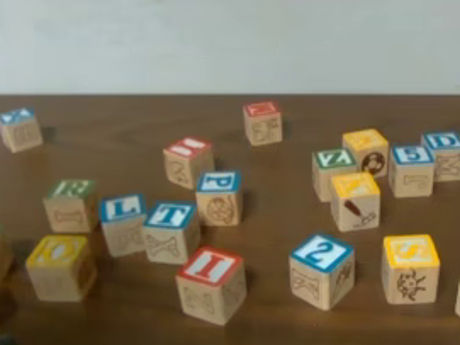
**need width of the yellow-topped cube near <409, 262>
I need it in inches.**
1.3 inches, roughly.

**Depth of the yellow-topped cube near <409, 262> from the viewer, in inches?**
It's 12.7 inches away.

